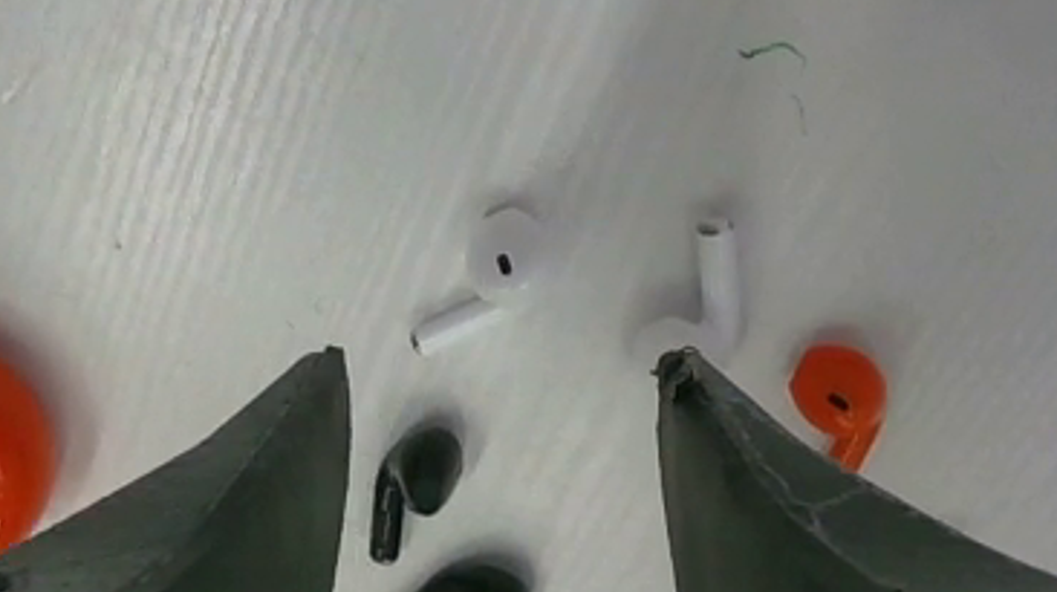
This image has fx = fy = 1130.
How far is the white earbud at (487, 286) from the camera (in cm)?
21.1
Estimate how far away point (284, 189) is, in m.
0.199
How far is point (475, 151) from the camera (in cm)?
19.4
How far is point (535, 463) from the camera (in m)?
0.213
